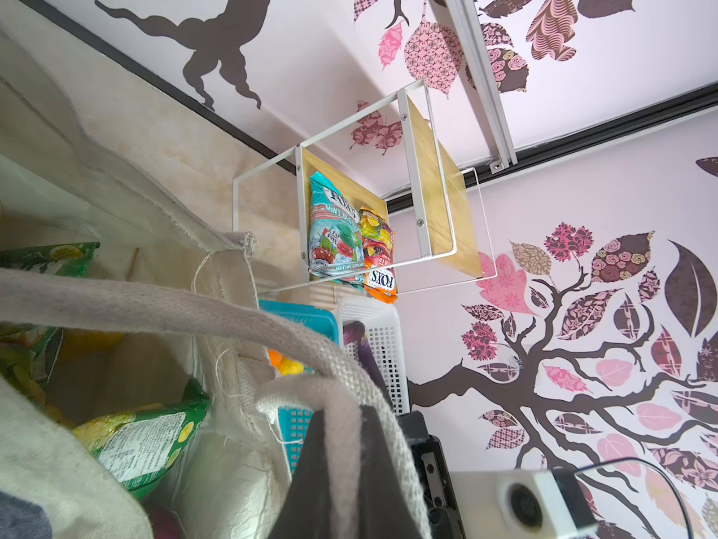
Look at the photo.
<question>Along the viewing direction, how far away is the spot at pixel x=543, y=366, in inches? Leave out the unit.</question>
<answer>27.0</answer>
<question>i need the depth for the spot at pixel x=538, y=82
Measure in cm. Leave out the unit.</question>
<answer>56.7</answer>
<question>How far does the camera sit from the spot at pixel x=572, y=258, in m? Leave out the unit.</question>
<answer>0.688</answer>
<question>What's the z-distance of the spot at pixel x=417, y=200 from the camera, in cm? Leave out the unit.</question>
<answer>34.4</answer>
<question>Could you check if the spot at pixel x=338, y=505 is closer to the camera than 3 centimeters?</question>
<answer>No</answer>
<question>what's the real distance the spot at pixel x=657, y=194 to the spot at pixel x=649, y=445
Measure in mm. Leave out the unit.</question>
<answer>440</answer>
